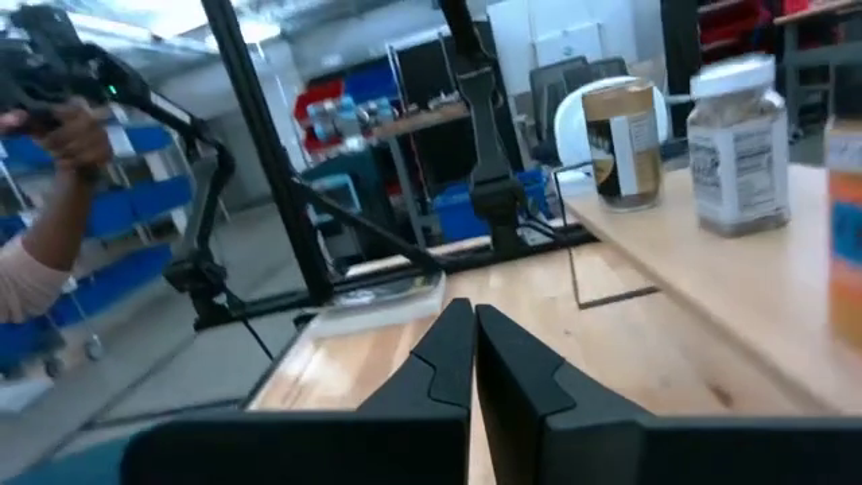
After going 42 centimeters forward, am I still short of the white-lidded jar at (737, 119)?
nope
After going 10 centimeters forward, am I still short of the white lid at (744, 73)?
yep
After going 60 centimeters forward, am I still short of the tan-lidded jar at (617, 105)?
nope
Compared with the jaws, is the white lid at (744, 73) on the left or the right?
right
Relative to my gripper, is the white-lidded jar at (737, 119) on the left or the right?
right
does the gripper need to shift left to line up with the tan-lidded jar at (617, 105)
nope
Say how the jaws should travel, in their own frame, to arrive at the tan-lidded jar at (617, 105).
right: 14.5 centimeters, then up: 3.8 centimeters, then forward: 29.3 centimeters
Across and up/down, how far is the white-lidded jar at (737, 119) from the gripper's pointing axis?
right: 17.6 centimeters, then up: 3.6 centimeters
